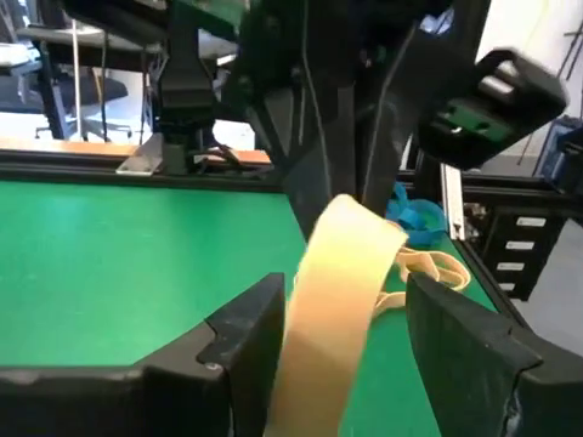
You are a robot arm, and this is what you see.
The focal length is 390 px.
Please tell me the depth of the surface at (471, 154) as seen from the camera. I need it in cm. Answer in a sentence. In this image, the depth of the surface at (471, 154) is roughly 17.8 cm.
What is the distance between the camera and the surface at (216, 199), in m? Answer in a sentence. From the viewpoint of this photo, the surface at (216, 199) is 0.536 m away.
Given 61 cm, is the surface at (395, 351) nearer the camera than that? Yes
